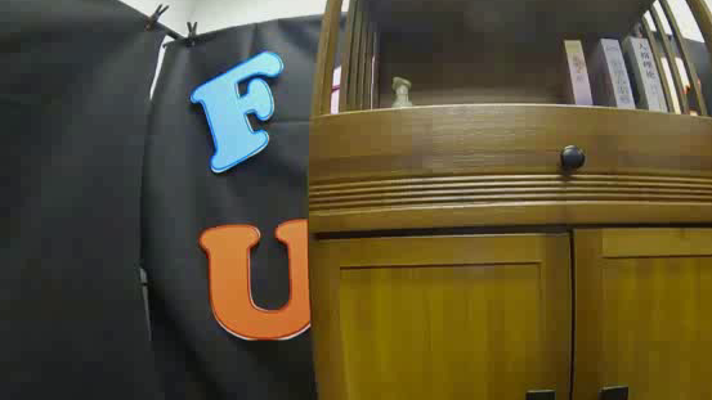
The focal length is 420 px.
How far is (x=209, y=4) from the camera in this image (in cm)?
125.6

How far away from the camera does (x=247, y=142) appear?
99.1cm

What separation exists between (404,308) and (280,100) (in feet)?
2.546

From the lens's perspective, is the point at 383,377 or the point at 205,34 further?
the point at 205,34

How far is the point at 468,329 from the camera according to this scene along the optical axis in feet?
1.234

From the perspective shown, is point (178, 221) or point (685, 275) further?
point (178, 221)

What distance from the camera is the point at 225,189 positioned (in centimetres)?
97.4

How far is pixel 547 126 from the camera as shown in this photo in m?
0.404

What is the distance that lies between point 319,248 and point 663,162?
1.284 feet

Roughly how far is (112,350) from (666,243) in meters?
1.001

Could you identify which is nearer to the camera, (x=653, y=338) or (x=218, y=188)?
(x=653, y=338)

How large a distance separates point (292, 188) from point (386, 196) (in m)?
0.560

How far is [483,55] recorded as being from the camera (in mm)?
839

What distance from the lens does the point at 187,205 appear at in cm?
96.9

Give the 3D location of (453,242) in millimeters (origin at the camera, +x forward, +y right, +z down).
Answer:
(393, 96, 47)

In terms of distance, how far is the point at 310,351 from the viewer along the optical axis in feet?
2.812

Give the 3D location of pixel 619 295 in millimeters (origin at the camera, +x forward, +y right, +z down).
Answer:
(347, 268, 104)
